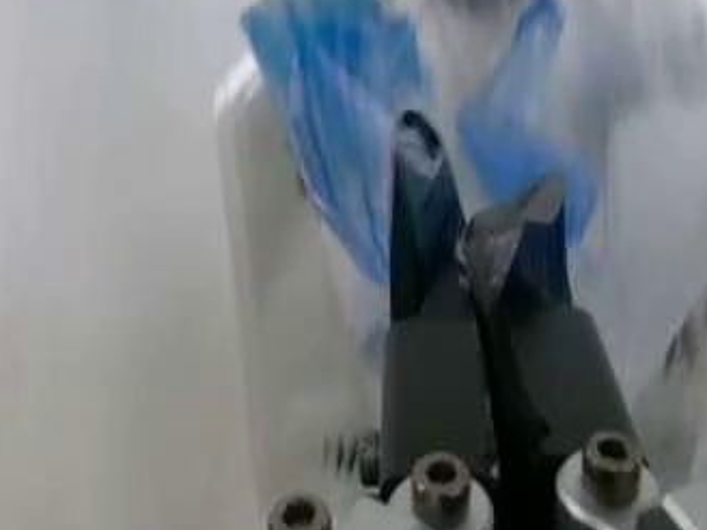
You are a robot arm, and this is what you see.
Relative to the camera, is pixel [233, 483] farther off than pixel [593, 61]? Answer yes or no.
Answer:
yes
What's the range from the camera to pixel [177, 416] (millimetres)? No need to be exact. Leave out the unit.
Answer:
551
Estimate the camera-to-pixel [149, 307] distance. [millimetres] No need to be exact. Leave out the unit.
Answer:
560
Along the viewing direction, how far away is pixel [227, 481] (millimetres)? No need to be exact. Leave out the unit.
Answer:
531
